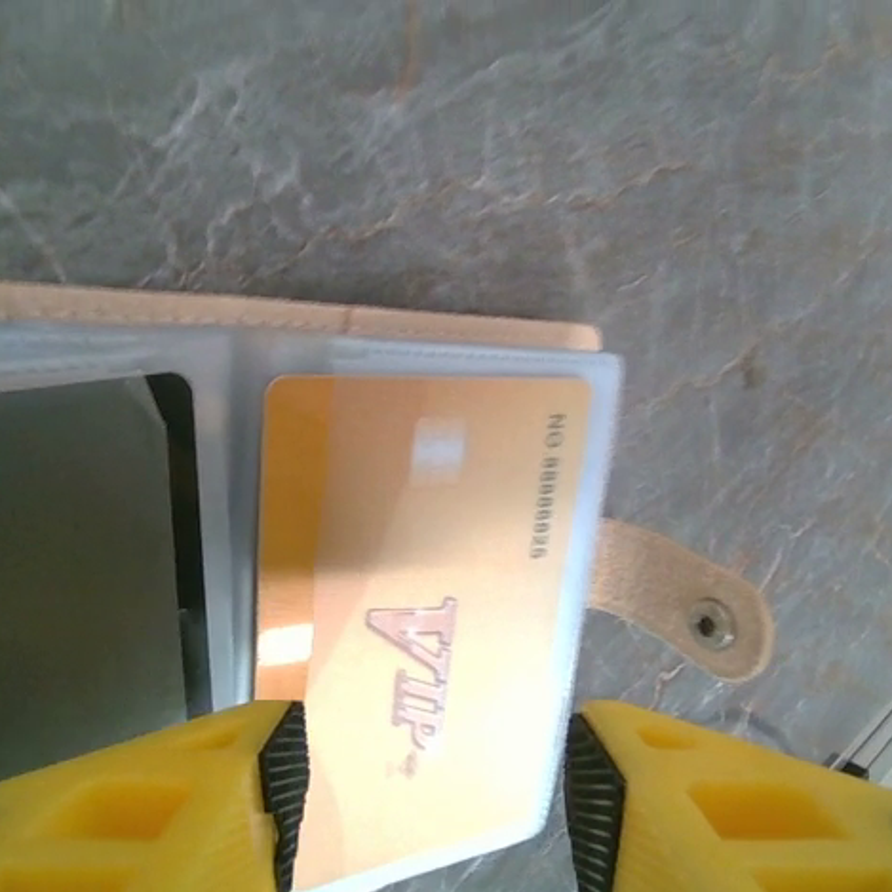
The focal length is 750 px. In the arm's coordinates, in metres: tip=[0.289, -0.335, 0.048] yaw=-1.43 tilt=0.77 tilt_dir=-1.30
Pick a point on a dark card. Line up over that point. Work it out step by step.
Dark card: pixel (174, 550)
Spot straight below the gripper: (320, 652)
Gap right in the image ≈ -0.015 m
Gap up in the image ≈ 0.019 m
Image right, in the arm's axes = (cos(yaw), sin(yaw)) = (cos(-1.43), sin(-1.43)) = (0.140, -0.990)
Image up, in the arm's axes = (-sin(yaw), cos(yaw)) = (0.990, 0.140)
Move = gap right × image right + gap up × image up = -0.015 × (0.140, -0.990) + 0.019 × (0.990, 0.140) = (0.017, 0.018) m
Goal = tip + move = (0.289, -0.335) + (0.017, 0.018) = (0.306, -0.317) m
Distance to move = √(0.017² + 0.018²) = 0.025 m
Lined up before the move (within 0.02 m)? 0.025 ≥ 0.02, so no
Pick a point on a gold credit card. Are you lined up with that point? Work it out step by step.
Gold credit card: pixel (417, 590)
Spot straight below the gripper: (320, 652)
Gap right in the image ≈ 0.016 m
Gap up in the image ≈ 0.006 m
Image right, in the arm's axes = (cos(yaw), sin(yaw)) = (cos(-1.43), sin(-1.43)) = (0.140, -0.990)
Image up, in the arm's axes = (-sin(yaw), cos(yaw)) = (0.990, 0.140)
Move = gap right × image right + gap up × image up = 0.016 × (0.140, -0.990) + 0.006 × (0.990, 0.140) = (0.008, -0.015) m
Goal = tip + move = (0.289, -0.335) + (0.008, -0.015) = (0.297, -0.350) m
Distance to move = √(0.008² + (-0.015)²) = 0.017 m
Lined up (within 0.02 m)? 0.017 < 0.02, so yes
